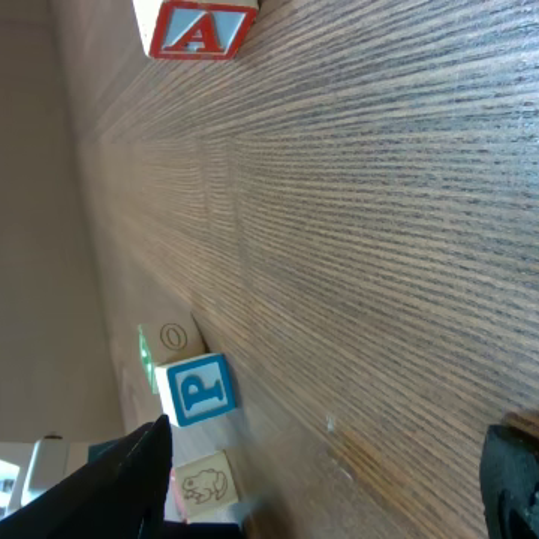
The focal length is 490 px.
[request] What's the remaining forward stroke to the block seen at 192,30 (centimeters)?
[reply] 9.1 centimeters
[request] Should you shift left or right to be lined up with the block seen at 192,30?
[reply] left
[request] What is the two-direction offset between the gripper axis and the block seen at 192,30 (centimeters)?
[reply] 4.2 centimeters left, 7.6 centimeters up
